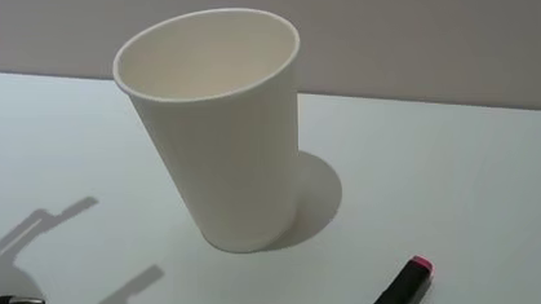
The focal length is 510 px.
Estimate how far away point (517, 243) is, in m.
0.292
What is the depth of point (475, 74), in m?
0.384
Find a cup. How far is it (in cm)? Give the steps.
Location: (207, 76)
Edge pixels: (203, 234), (206, 10)
Apparent size = sqrt((206 - 203)^2 + (234 - 10)^2) = 224 px
Physical size ≈ 12.5 cm
Depth = focal length * physical size / apparent size = 510 * 12.5 / 224 = 28.5 cm
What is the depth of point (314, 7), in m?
0.373
